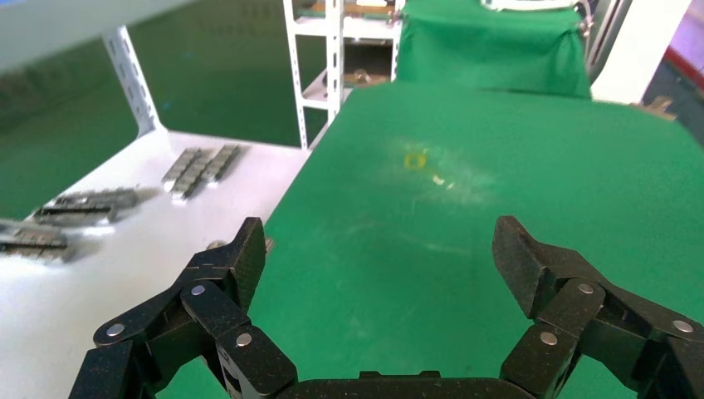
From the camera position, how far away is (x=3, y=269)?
496 millimetres

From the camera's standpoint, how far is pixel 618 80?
150.3cm

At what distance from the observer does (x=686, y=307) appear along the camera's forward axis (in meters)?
0.35

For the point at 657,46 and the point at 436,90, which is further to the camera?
the point at 657,46

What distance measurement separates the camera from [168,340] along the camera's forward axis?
9.8cm

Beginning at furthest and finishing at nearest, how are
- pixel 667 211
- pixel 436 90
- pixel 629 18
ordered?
1. pixel 629 18
2. pixel 436 90
3. pixel 667 211

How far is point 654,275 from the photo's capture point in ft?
1.23

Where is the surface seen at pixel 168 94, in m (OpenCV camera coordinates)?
(-1.215, -0.724, 2.372)

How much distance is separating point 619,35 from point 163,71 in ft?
9.07

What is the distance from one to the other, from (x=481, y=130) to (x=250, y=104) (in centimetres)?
195.0

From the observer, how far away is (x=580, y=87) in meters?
1.08

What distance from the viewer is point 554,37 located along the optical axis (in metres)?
1.07

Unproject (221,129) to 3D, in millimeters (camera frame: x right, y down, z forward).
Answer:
(-752, -427, 2059)

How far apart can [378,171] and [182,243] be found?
1.010 ft

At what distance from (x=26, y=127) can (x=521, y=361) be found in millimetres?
2689

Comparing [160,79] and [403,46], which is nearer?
[403,46]

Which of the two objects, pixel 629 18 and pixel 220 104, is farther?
pixel 220 104

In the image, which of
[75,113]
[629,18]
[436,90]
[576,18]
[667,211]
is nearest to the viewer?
[667,211]

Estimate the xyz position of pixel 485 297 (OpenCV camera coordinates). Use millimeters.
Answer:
(131, 92, 356)

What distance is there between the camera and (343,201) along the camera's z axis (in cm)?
45.9

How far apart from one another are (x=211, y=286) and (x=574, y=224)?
44.6 cm

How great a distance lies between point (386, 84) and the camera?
28.49 inches

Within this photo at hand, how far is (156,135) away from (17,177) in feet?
4.91
